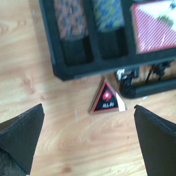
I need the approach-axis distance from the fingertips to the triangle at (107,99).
0.083 meters.

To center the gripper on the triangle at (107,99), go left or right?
Right.

